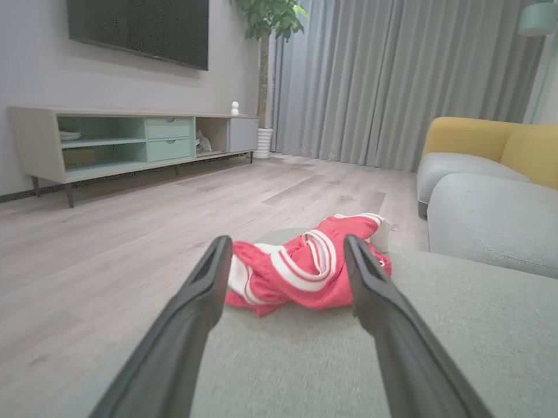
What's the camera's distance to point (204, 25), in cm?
It's roughly 247.9 centimetres from the lens.
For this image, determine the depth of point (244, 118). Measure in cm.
Around 280.9 centimetres.
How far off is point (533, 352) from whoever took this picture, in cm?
25.1 centimetres.
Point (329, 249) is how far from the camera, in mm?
The depth is 337 millimetres.
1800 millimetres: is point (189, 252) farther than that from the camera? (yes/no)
No.
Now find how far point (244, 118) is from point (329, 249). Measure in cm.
Straight line: 267.0 centimetres.
